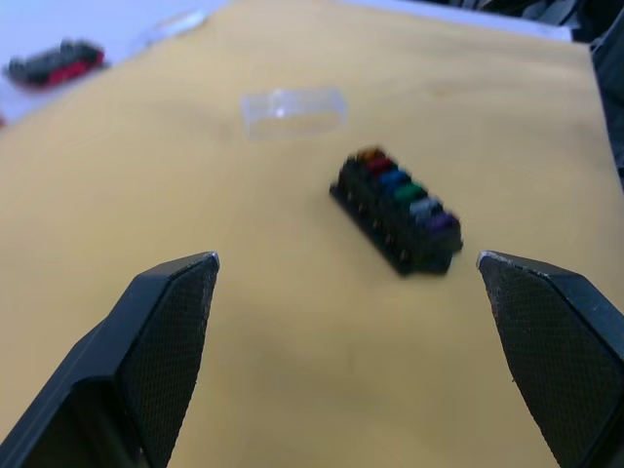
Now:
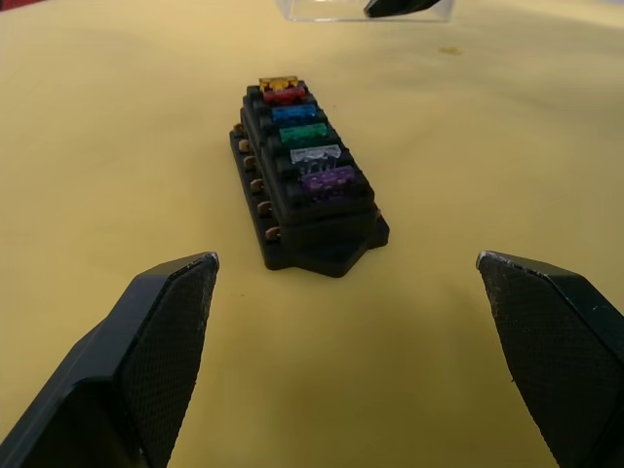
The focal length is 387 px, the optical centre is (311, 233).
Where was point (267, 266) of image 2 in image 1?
[393, 272]
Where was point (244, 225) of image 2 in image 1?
[359, 247]
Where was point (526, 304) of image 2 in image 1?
on the gripper
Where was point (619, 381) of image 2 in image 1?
on the gripper
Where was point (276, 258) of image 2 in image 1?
[400, 267]
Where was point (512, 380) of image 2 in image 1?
on the gripper
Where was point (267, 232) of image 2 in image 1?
[390, 251]
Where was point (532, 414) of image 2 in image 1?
on the gripper
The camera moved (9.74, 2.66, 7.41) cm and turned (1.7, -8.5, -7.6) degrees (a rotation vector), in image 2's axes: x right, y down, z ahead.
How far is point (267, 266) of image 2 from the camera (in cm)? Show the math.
Match in image 1: (393, 272)
Lens distortion: small
Corrected for the turn = (393, 272) rotated by (-1.7, 8.5, 7.6) degrees = (449, 301)
Shift in x = 449 - 267 = 182 px
Pixels from centre = 449 - 311 = 138 px
Depth = (focal length * move right - pixels from centre * move ahead) / shift = (387 * 9.74 - 138 * 7.41) / 182 = (3769.38 - 1022.58) / 182 = 2746.8 / 182 = 15.1 cm
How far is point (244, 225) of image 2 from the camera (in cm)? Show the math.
Match in image 1: (359, 247)
Lens distortion: small
Corrected for the turn = (359, 247) rotated by (-1.7, 8.5, 7.6) degrees = (416, 269)
Shift in x = 416 - 244 = 172 px
Pixels from centre = 416 - 311 = 105 px
Depth = (focal length * move right - pixels from centre * move ahead) / shift = (387 * 9.74 - 105 * 7.41) / 172 = (3769.38 - 778.05) / 172 = 2991.33 / 172 = 17.4 cm
